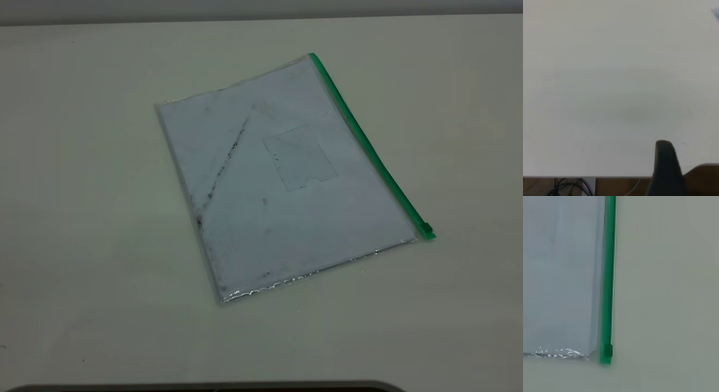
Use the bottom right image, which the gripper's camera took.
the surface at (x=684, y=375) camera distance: 527 millimetres
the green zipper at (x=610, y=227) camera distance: 619 millimetres
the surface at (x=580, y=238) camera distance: 606 millimetres
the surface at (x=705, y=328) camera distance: 558 millimetres
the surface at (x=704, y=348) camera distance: 545 millimetres
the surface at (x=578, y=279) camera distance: 576 millimetres
